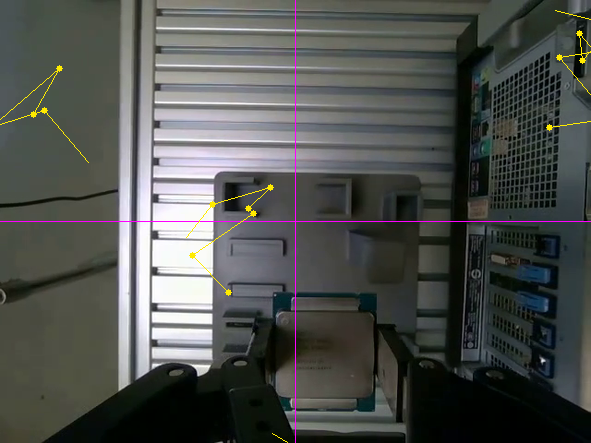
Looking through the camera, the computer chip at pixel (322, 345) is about 156 mm away.
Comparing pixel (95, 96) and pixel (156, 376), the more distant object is pixel (95, 96).
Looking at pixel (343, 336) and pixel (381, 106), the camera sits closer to pixel (343, 336).
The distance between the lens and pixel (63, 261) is 1232 mm.
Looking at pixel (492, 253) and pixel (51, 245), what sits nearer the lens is pixel (492, 253).
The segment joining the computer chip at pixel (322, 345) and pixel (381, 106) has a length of 303 mm.
